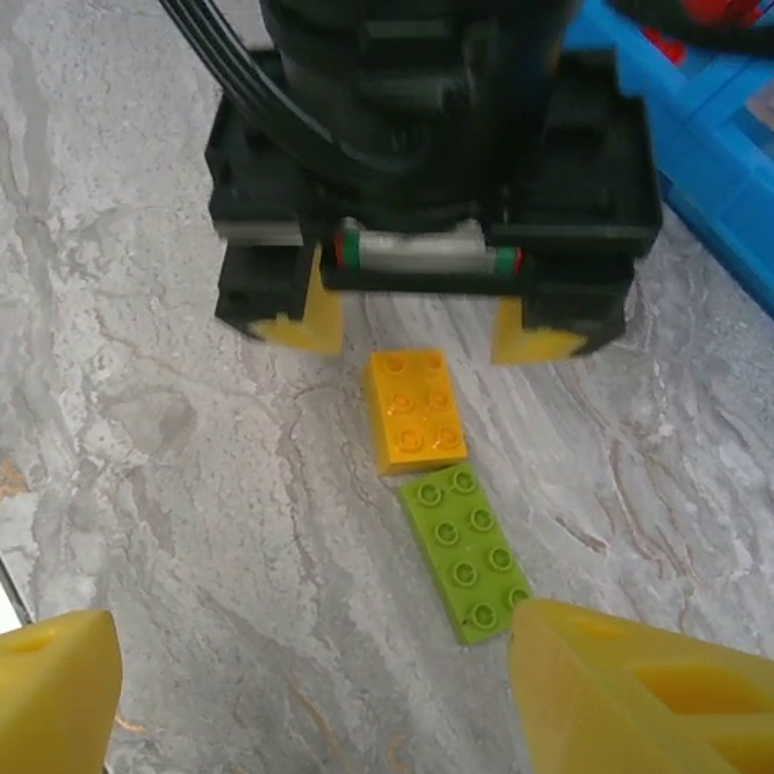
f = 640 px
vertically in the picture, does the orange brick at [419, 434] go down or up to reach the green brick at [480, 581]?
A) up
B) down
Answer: B
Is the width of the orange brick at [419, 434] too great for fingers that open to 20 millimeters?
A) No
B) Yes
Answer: B
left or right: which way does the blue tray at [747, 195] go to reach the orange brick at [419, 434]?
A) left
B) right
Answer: A
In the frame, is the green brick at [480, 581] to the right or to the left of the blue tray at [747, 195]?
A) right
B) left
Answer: B
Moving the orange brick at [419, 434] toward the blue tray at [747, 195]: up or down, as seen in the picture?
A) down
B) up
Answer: B
